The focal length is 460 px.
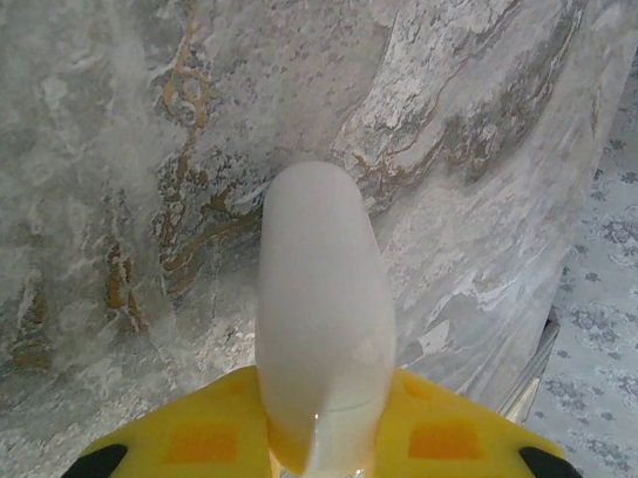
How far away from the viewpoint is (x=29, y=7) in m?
0.06

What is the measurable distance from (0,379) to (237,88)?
6.8cm

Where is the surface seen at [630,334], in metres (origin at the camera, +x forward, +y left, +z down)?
(0.482, -0.325, 0.100)

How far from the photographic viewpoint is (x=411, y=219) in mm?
165

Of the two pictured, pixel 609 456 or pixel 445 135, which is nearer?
pixel 445 135

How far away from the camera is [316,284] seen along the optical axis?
6.8 centimetres

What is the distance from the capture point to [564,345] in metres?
0.54

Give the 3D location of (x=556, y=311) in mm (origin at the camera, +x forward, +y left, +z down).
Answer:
(530, -273, 83)

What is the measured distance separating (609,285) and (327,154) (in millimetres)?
469

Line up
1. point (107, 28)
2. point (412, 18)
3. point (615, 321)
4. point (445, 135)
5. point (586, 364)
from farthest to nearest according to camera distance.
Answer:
1. point (586, 364)
2. point (615, 321)
3. point (445, 135)
4. point (412, 18)
5. point (107, 28)

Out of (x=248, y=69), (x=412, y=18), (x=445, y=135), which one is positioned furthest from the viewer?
(x=445, y=135)

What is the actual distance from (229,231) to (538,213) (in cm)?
24.1

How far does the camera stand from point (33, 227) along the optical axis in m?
0.07

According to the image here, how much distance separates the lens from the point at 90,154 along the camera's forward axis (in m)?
0.07

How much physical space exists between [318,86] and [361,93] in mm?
17

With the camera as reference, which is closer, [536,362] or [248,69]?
[248,69]

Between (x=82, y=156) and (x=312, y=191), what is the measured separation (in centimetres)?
4.0

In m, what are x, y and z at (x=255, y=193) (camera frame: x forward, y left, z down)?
(0.105, 0.015, -0.010)

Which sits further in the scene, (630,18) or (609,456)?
(609,456)

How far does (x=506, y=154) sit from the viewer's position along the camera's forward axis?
0.21m

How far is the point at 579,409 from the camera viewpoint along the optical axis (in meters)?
0.57

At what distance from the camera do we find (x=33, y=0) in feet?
0.20

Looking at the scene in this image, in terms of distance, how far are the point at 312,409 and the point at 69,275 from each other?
49mm
